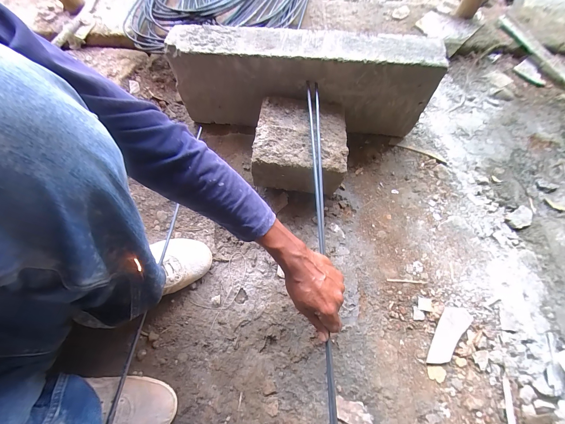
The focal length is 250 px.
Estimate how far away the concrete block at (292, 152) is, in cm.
58.0
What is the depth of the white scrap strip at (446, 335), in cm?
48.0
